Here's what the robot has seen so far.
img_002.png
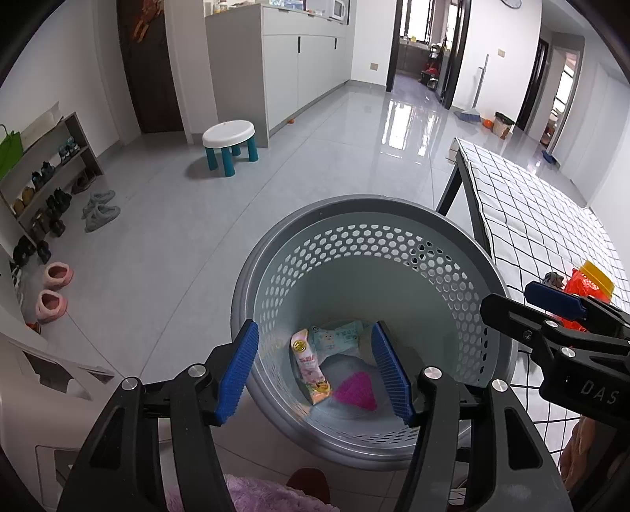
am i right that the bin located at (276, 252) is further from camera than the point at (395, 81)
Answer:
No.
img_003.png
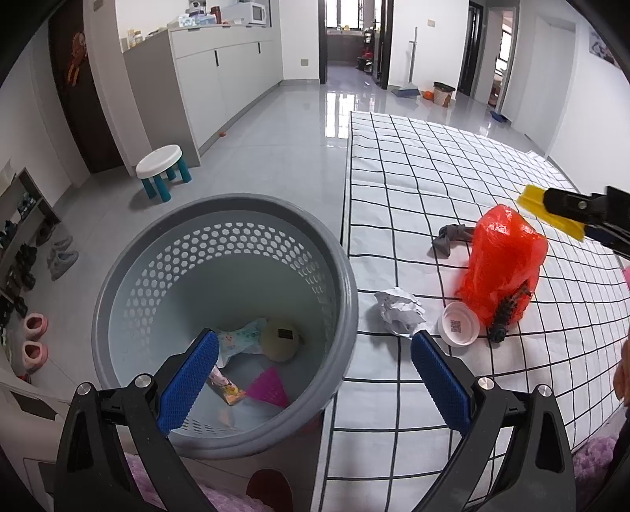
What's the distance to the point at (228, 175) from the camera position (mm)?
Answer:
It's roughly 1113 mm from the lens.
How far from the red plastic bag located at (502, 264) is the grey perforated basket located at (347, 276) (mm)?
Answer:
It's about 132 mm.
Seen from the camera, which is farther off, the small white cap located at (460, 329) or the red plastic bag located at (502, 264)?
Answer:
Probably the small white cap.
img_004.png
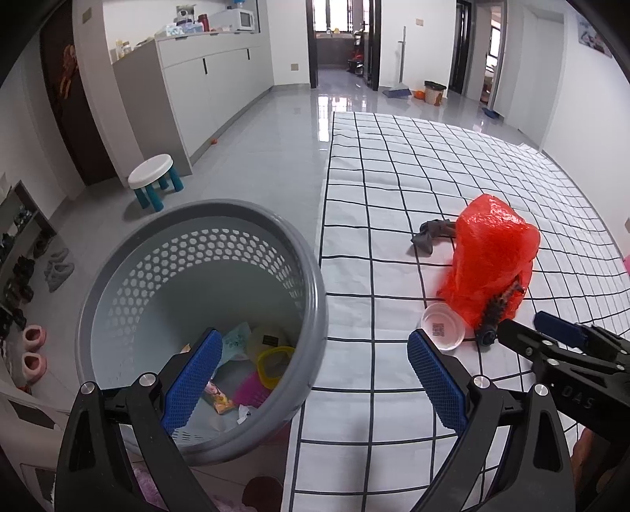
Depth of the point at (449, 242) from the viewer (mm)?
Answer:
That's 230 mm.
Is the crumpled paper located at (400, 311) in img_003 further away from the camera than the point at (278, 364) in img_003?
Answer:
No.
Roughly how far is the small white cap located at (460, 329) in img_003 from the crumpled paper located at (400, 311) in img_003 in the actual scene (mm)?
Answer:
Around 70 mm, point to point.
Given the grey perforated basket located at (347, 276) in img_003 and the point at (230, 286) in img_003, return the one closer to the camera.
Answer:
It looks like the grey perforated basket located at (347, 276) in img_003 is nearer.
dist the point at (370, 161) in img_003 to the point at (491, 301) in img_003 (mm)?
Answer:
Roughly 263 mm in a straight line.
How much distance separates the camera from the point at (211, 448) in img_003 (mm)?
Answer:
The depth is 112 mm.
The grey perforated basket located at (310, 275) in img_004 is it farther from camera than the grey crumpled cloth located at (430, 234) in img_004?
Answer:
No.
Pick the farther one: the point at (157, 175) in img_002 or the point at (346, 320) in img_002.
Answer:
My answer is the point at (157, 175) in img_002.
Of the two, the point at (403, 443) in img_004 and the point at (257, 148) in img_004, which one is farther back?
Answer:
It's the point at (257, 148) in img_004.
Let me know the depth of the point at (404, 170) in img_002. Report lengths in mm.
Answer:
That's 1172 mm.
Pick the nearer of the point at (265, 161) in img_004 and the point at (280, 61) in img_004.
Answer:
The point at (265, 161) in img_004 is closest.
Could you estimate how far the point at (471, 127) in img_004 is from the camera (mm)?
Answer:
The point at (471, 127) in img_004 sits about 1781 mm away.
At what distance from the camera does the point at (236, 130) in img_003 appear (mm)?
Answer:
Its depth is about 1470 mm.
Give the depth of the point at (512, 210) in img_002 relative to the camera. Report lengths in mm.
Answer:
It's 307 mm away.
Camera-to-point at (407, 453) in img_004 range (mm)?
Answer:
It's about 117 mm away.
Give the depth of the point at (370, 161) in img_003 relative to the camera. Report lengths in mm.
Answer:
Approximately 337 mm.
